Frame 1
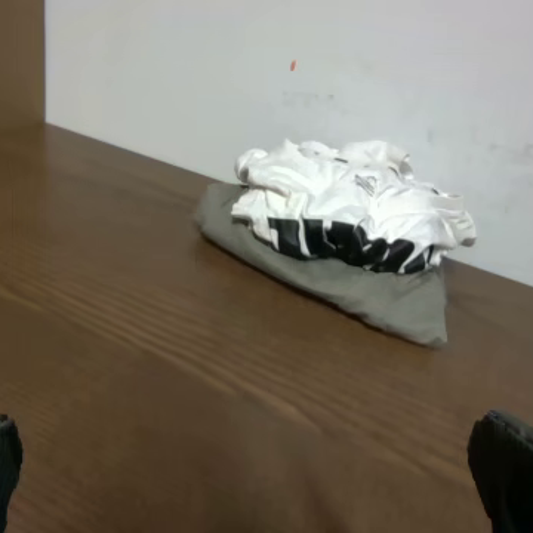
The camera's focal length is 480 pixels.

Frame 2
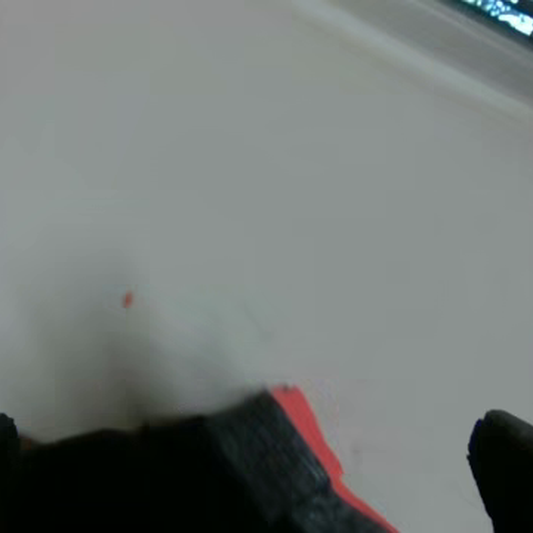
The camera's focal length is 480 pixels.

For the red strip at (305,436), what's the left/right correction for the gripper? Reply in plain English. 3.9 cm to the right to line up with the red strip at (305,436).
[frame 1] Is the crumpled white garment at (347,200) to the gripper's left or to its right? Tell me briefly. Right for the crumpled white garment at (347,200).
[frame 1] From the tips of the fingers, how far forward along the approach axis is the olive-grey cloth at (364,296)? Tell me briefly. Estimated 30.3 cm.
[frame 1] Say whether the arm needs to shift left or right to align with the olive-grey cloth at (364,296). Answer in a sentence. That's right.
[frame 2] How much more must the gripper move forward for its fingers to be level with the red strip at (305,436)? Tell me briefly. About 16.4 cm, forward only.
